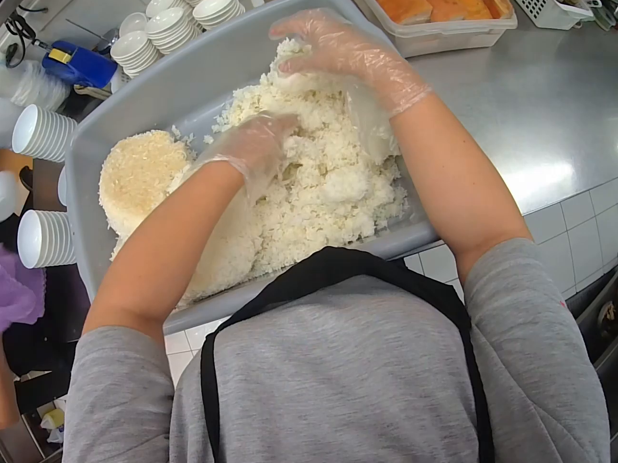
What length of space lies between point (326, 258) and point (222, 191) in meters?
0.123

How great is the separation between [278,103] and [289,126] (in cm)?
6.3

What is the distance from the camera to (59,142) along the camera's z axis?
0.445 m

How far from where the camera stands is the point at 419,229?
28.0cm

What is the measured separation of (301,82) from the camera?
1.217 ft

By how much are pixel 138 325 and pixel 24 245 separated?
16.16 inches

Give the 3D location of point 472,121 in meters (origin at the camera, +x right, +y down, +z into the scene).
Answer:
(0.272, -0.183, 0.408)

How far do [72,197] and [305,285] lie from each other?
393mm

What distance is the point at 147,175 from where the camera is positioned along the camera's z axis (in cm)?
37.3

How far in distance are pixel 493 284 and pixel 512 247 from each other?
3.7cm

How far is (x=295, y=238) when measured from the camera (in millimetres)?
390

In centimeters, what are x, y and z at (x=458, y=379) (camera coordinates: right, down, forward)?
(8.9, 8.3, 13.9)

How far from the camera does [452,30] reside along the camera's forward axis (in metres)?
0.337

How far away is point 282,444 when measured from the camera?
0.433ft

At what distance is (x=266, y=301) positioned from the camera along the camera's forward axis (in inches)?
9.26

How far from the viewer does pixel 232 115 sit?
42.7cm

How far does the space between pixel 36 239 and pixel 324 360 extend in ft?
1.677

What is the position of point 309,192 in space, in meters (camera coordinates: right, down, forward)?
(0.001, -0.051, 0.389)
